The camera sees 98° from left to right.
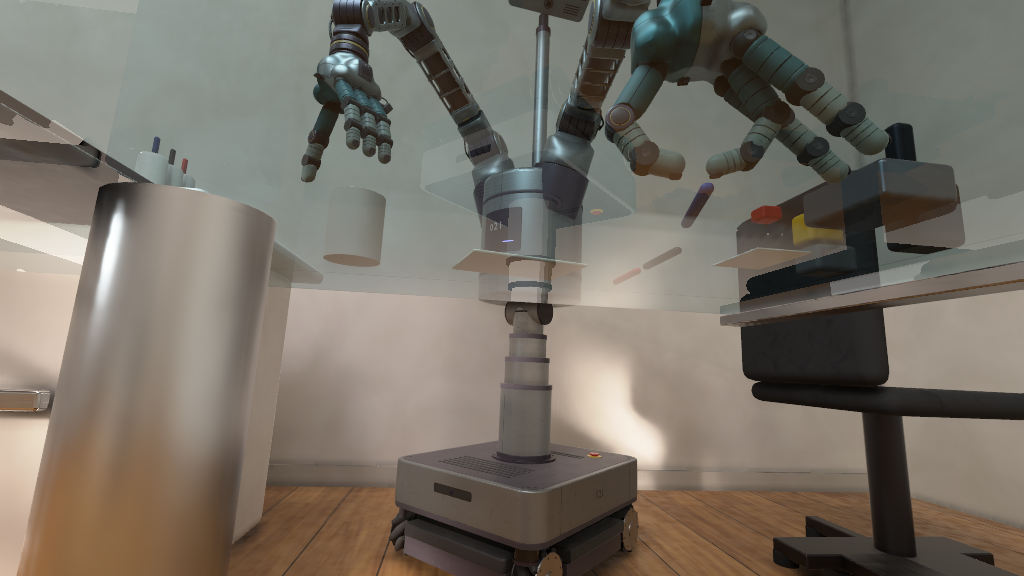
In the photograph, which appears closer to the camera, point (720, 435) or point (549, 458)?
point (549, 458)

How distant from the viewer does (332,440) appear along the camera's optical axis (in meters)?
2.074

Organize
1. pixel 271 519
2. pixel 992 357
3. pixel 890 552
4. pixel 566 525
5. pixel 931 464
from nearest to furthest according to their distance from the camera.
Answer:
1. pixel 566 525
2. pixel 890 552
3. pixel 271 519
4. pixel 992 357
5. pixel 931 464

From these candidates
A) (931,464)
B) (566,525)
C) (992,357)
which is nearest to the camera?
(566,525)

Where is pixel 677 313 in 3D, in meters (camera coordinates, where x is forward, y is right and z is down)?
(2.396, 0.879, 0.135)

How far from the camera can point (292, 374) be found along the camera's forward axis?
2099mm

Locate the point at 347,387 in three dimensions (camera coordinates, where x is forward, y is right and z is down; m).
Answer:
(2.121, -0.774, 0.468)

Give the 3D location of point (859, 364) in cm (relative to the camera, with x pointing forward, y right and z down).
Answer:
(117.2, 90.3, 19.9)

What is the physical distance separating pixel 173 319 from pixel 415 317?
6.143ft

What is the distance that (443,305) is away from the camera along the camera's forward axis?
2.243 meters

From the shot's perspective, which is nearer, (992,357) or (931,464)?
(992,357)

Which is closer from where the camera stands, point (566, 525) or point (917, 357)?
point (566, 525)

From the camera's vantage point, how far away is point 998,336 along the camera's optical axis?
1962mm

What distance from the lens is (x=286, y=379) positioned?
6.865 ft

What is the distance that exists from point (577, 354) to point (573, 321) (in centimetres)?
16.8

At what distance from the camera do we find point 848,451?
239.0 cm

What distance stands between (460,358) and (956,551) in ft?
6.112

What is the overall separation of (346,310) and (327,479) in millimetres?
768

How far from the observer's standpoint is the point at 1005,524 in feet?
6.214

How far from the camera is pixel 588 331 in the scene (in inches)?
91.21

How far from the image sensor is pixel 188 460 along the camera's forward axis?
35.7 centimetres

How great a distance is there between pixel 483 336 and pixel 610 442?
82.0cm

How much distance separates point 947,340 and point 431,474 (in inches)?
98.47
